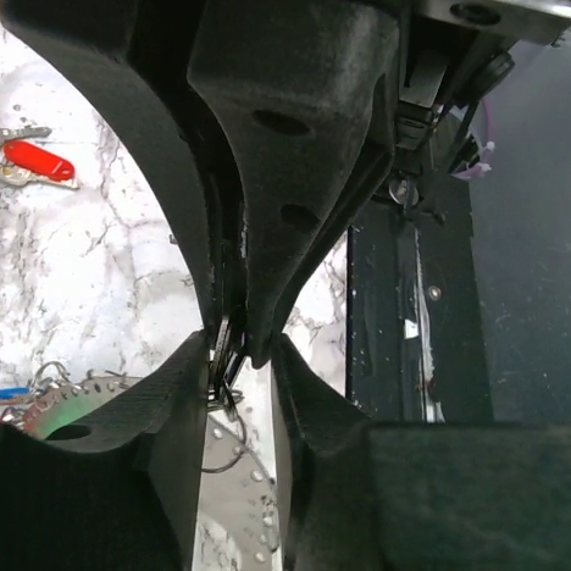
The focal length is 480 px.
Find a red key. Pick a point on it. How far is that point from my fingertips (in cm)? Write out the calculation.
Where the fingertips would meet: at (239, 344), depth ≈ 14.9 cm
Red key: at (26, 155), depth ≈ 33.4 cm
Forward = object depth - fingertip depth = 33.4 - 14.9 = 18.5 cm
Right of the fingertips ≈ -15.9 cm
Down from the fingertips ≈ -10.9 cm
Distance = √(forward² + right² + down²) = √(18.5² + (-15.9)² + (-10.9)²) = 26.7 cm
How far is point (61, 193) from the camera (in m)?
0.337
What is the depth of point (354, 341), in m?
0.365
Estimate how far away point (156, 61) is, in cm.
6.4
